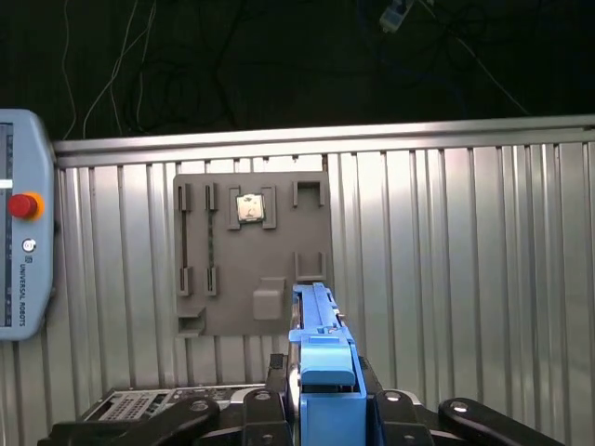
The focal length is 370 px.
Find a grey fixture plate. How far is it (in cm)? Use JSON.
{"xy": [280, 252], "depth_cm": 49.4}
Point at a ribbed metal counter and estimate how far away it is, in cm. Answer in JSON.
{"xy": [446, 280], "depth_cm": 50.4}
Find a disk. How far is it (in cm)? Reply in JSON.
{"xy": [315, 311], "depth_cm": 18.1}
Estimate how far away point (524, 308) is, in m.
0.505
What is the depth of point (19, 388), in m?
0.505
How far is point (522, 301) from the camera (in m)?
0.505
